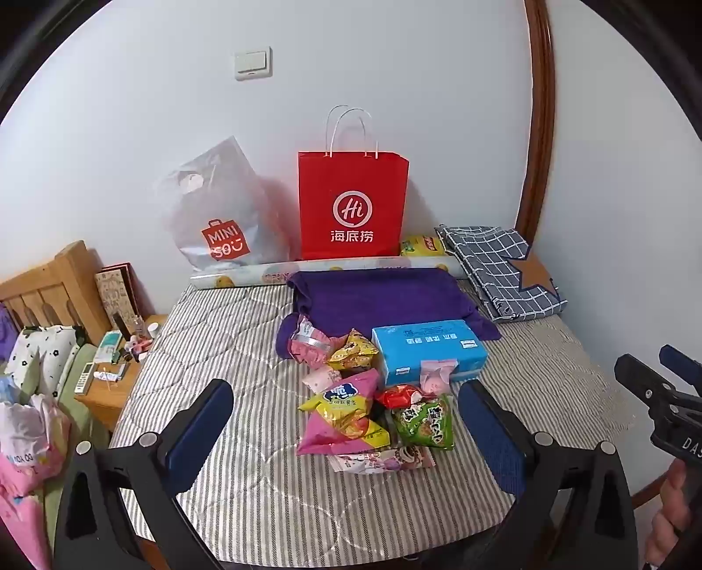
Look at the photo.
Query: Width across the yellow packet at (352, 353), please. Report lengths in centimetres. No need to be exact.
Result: Roughly 4 cm
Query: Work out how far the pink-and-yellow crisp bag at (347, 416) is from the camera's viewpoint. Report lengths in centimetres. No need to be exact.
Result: Roughly 27 cm
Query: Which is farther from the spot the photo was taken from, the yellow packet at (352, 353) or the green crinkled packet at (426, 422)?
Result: The yellow packet
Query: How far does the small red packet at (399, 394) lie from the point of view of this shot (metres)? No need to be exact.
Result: Roughly 0.30 m
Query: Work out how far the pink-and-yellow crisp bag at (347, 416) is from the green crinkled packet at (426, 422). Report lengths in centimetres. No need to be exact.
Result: Roughly 8 cm
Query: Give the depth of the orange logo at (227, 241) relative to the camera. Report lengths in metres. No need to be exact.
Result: Roughly 0.53 m
